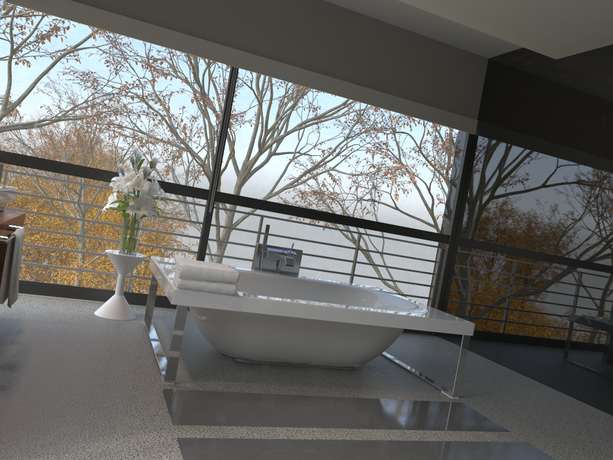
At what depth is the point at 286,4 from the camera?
479 centimetres

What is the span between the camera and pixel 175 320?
109 inches

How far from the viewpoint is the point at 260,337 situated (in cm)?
323

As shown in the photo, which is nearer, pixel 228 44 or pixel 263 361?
pixel 263 361

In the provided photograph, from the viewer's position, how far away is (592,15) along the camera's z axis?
12.5 feet

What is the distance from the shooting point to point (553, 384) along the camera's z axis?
13.9 ft

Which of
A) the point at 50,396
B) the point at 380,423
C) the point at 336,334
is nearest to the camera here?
the point at 50,396

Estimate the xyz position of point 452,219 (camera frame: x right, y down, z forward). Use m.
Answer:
(1.56, -0.05, 5.64)

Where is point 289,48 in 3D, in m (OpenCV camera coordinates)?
(-0.16, -1.60, 4.82)

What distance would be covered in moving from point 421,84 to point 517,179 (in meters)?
1.34

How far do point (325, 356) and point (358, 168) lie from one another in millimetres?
3918

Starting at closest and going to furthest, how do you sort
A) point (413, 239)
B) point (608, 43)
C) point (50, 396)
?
point (50, 396) → point (608, 43) → point (413, 239)

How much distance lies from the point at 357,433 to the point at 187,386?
3.02 feet

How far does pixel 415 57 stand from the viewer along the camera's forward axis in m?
5.31

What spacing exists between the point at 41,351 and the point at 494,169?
13.9 ft

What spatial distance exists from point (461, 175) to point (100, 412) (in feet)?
14.4

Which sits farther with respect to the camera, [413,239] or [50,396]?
[413,239]

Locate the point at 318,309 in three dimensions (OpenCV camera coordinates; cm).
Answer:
(7, 49, 305)

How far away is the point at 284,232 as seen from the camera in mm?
6486

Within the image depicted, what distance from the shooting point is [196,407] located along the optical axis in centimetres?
253

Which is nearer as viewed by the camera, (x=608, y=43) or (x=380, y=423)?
(x=380, y=423)

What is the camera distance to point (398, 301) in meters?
4.07

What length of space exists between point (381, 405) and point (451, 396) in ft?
2.14
